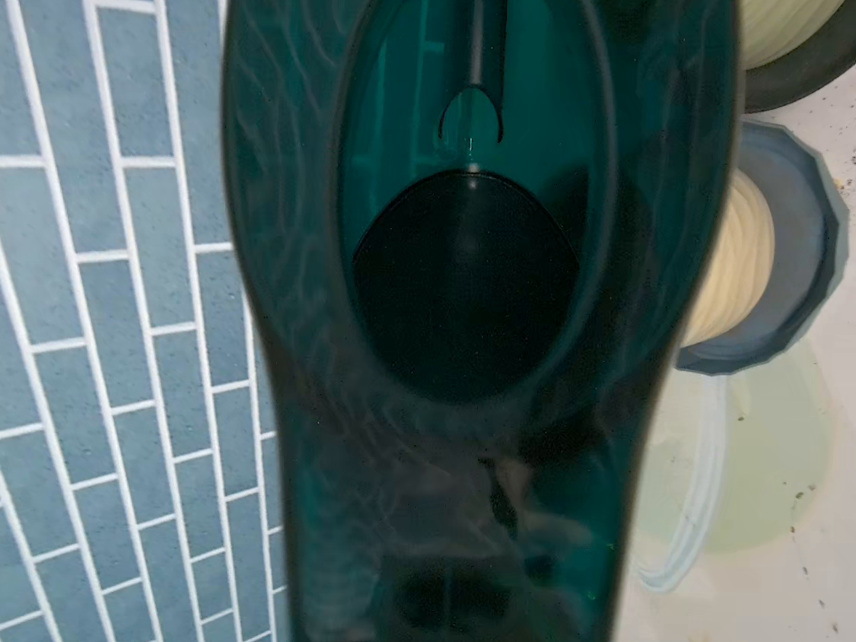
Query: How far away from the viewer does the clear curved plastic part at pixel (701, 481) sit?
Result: 0.347 meters.
